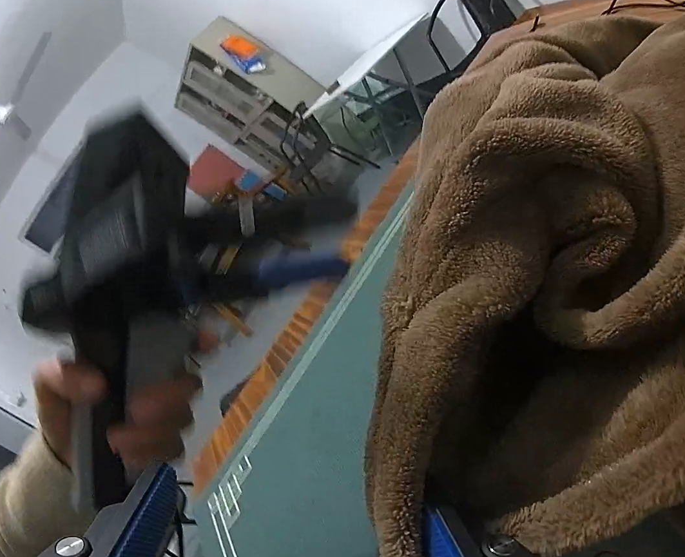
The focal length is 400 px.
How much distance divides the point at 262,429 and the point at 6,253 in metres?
4.330

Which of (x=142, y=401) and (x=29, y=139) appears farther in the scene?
(x=29, y=139)

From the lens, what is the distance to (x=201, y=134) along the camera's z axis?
415.5cm

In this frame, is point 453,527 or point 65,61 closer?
point 453,527

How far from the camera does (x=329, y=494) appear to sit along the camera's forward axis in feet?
0.787

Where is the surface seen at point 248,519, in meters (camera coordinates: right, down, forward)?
(-0.075, 0.199, 0.282)

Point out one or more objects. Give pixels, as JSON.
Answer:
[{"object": "garment", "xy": [602, 268]}]

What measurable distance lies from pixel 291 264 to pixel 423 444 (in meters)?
0.133

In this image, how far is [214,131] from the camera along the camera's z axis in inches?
169.72

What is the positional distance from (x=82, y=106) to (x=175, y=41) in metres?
1.203

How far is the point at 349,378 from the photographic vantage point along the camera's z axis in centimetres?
31.1

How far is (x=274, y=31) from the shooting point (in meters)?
2.834

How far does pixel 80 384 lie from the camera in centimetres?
13.4

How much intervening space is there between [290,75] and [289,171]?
0.912 m

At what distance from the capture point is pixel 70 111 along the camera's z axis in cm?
330.7

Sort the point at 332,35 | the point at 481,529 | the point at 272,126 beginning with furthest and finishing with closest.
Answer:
the point at 272,126 > the point at 332,35 > the point at 481,529

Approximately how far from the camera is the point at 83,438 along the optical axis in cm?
13.4

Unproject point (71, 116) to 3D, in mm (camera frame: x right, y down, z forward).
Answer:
(-2740, -1922, 3313)
